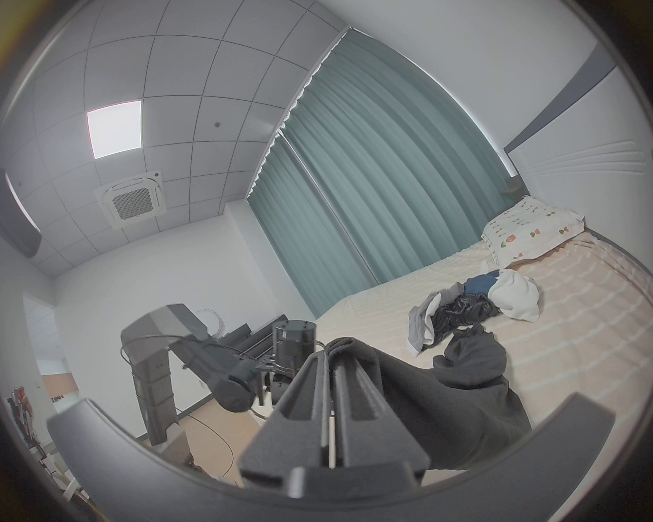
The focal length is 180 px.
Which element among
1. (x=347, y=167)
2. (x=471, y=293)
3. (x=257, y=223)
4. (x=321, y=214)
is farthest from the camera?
(x=257, y=223)

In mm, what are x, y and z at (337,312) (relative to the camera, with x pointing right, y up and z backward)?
(111, -487, -1652)

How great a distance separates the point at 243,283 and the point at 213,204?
1616 millimetres

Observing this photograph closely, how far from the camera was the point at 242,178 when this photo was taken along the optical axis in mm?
2794

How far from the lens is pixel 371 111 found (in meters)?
1.400

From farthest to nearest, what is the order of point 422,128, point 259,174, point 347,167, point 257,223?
point 257,223 → point 259,174 → point 347,167 → point 422,128

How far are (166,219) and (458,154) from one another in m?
4.083

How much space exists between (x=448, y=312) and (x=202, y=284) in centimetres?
342.7

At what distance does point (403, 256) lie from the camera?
1792 mm

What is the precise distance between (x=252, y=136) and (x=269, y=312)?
9.739 feet

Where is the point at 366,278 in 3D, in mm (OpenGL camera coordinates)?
(523, -223, -2201)

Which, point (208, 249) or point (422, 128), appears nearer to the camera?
point (422, 128)

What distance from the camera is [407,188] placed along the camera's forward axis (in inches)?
59.73

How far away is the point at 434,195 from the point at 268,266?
2763 millimetres

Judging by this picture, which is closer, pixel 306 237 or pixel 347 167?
pixel 347 167

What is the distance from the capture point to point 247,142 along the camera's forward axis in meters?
2.114

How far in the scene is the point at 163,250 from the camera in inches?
98.51

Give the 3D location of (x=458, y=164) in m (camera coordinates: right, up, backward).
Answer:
(1.124, 0.813, -1.156)

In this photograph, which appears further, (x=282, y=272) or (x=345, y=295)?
(x=282, y=272)

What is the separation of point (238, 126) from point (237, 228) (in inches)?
70.22

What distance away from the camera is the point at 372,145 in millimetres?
1547

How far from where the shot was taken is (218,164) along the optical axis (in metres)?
2.169

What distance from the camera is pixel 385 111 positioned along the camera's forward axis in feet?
4.345
